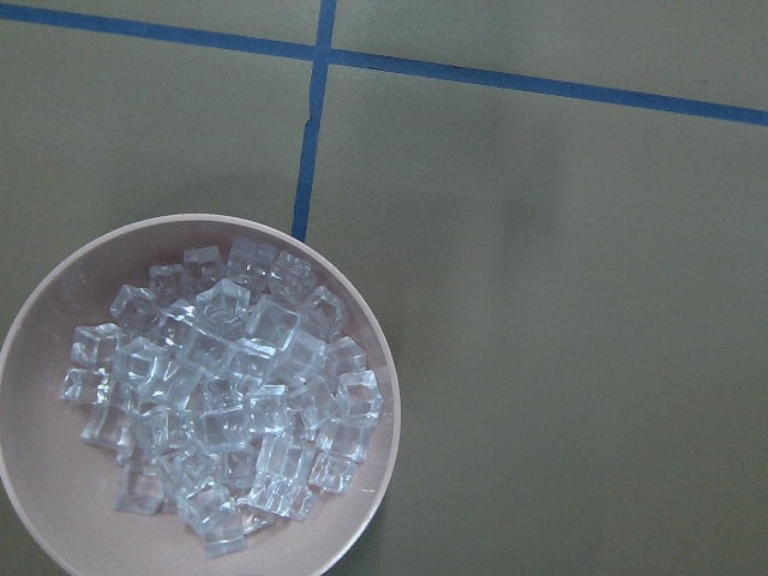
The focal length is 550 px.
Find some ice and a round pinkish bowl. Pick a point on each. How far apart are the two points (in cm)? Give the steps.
Ice: at (94, 342), depth ≈ 32.0 cm
Round pinkish bowl: at (60, 480), depth ≈ 30.6 cm
Gap across the image ≈ 7.6 cm
Depth gap = 32.0 - 30.6 = 1.4 cm
Total distance = sqrt(gap across the image^2 + depth gap^2) = sqrt(7.6^2 + 1.4^2) = 7.7 cm
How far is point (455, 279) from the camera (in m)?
0.38
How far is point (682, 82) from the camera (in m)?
0.38
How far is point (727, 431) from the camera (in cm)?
38.9
